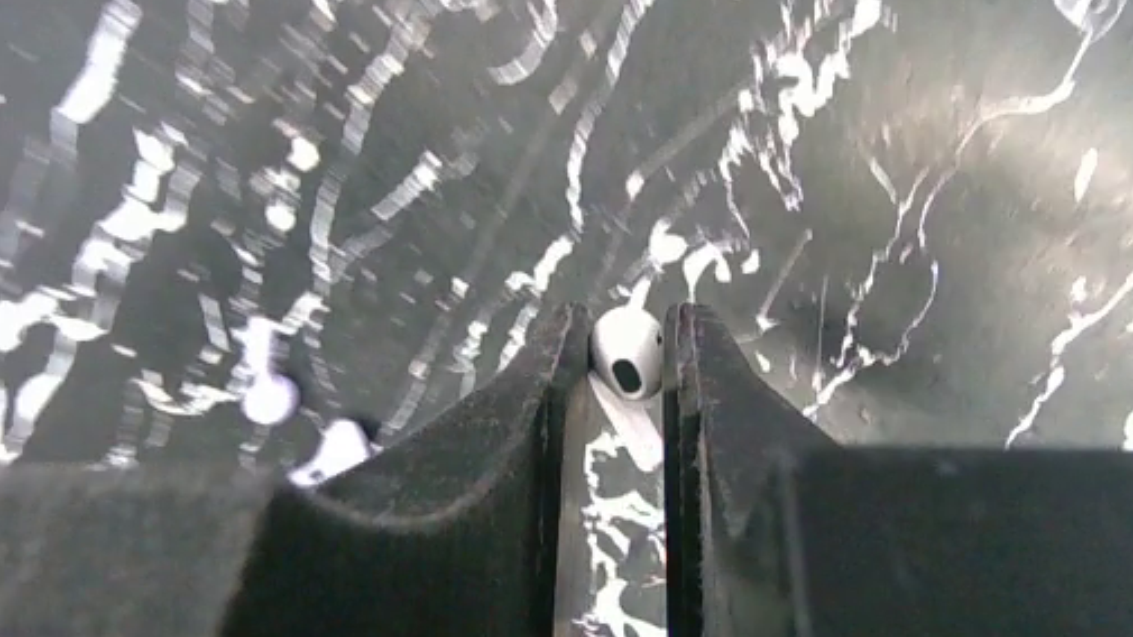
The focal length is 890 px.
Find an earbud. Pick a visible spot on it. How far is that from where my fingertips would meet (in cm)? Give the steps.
Where the fingertips would meet: at (631, 319), depth ≈ 14.9 cm
Earbud: at (624, 346), depth ≈ 14.2 cm
Forward = object depth - fingertip depth = 14.2 - 14.9 = -0.7 cm
Right of the fingertips ≈ -0.1 cm
Down from the fingertips ≈ 0.4 cm
Total distance = √(forward² + right² + down²) = √((-0.7)² + (-0.1)² + 0.4²) = 0.8 cm
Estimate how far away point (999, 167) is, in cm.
22.0
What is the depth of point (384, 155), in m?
0.273
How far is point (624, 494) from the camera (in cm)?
25.1
